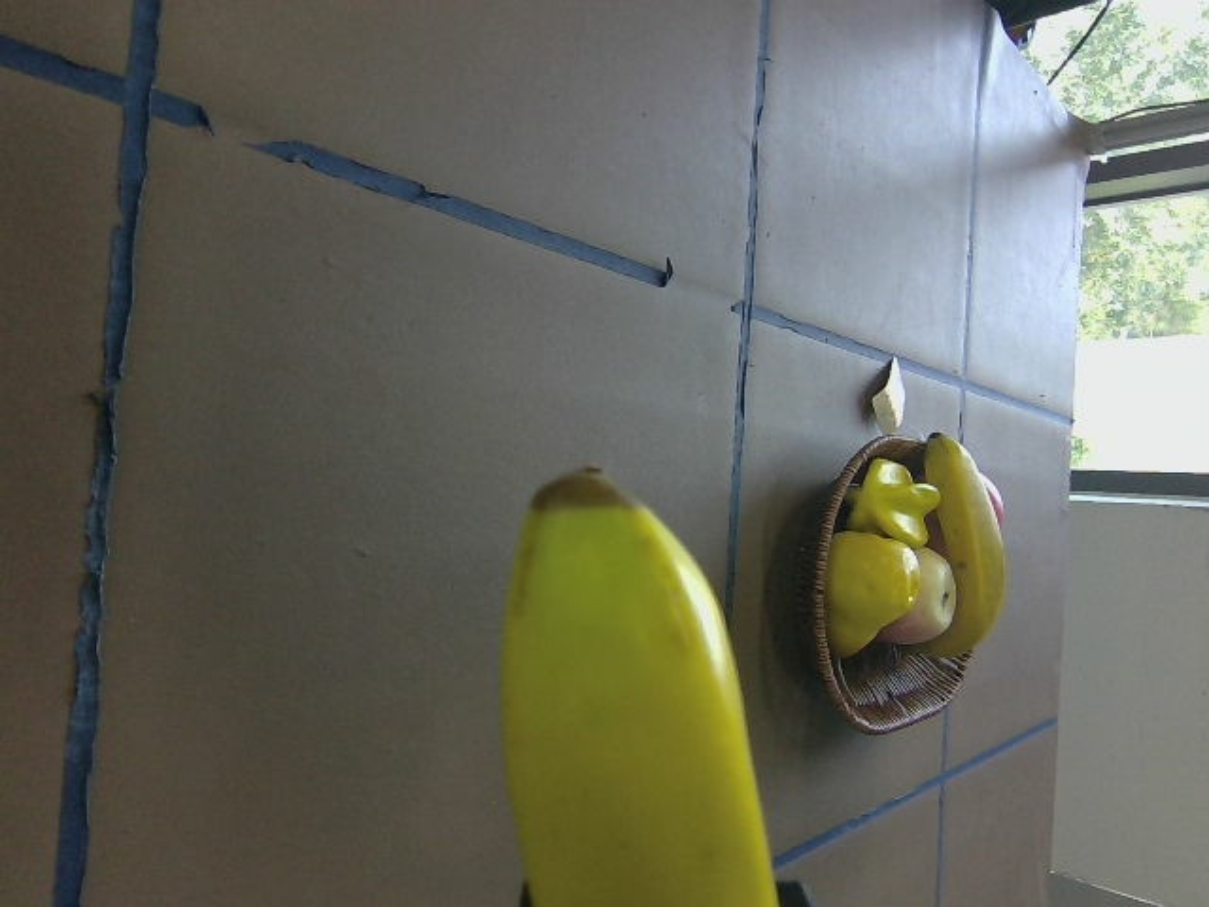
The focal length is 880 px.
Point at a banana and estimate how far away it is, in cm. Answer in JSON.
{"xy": [631, 775], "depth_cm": 12.9}
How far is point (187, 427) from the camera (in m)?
0.330
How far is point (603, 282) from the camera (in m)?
0.497
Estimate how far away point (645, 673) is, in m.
0.131
